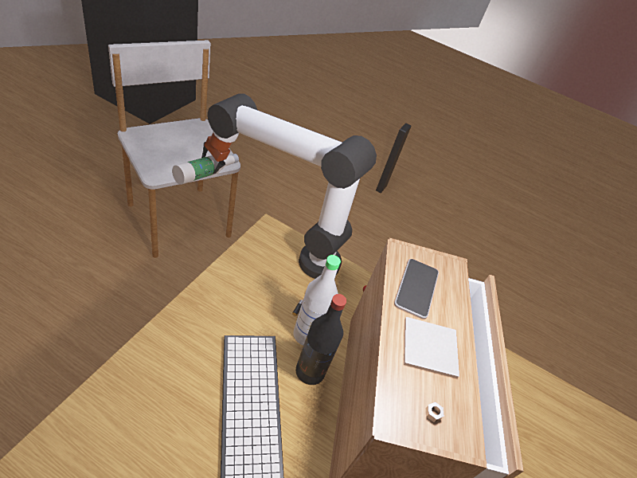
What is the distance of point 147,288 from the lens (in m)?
2.088

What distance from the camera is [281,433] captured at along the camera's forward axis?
1.037 meters

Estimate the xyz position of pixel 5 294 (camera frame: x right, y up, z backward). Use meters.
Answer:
(-1.303, -0.230, -1.923)

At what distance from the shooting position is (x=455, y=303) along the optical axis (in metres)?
0.969

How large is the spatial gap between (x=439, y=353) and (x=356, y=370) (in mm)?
223

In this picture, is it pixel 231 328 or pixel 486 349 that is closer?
pixel 486 349

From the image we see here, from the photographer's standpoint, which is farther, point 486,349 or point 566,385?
point 566,385

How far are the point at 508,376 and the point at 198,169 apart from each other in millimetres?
1019

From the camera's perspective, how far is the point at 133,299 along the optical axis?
2033 millimetres

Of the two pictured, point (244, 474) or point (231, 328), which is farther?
point (231, 328)

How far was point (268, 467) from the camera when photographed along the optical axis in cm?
96.7

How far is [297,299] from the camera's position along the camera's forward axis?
1.304m

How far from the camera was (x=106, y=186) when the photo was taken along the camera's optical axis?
8.111 feet

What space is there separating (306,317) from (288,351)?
123mm

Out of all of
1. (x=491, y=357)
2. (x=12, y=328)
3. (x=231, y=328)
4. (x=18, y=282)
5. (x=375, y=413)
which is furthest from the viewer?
(x=18, y=282)

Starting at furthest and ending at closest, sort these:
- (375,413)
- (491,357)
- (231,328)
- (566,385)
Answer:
(566,385) → (231,328) → (491,357) → (375,413)

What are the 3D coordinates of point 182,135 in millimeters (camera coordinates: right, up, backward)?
(-635, 482, -2163)

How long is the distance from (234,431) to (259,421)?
0.059 metres

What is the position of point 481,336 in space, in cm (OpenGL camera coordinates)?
(35.5, -21.3, -100.8)

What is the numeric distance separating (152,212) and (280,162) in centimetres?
112.1

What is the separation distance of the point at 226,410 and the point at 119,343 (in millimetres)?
1041

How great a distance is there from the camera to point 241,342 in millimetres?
1155

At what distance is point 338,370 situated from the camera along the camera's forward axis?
3.859 feet
